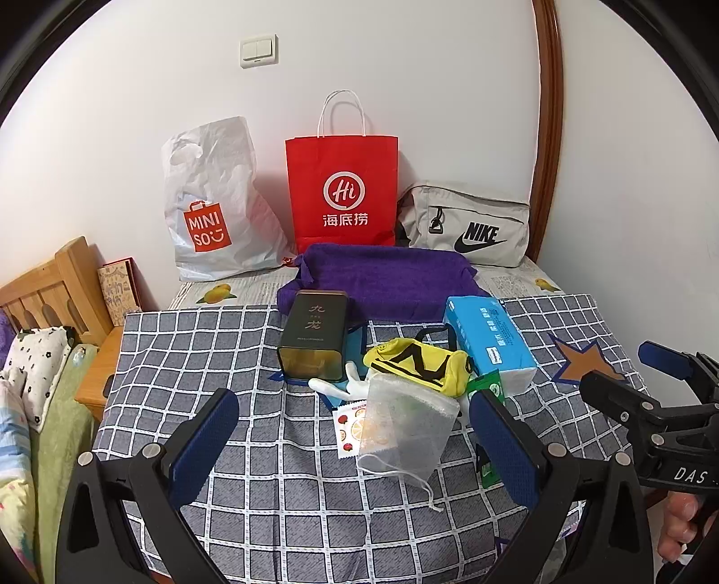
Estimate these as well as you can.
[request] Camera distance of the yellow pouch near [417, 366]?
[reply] Approx. 27.4 cm.
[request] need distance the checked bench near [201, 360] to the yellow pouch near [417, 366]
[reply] Approx. 31.1 cm.
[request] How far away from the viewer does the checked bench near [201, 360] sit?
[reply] Approx. 37.0 cm.
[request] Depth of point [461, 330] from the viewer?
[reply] Approx. 35.8 cm.
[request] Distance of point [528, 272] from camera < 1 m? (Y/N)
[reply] Y.
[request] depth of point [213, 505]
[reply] Approx. 20.6 cm.
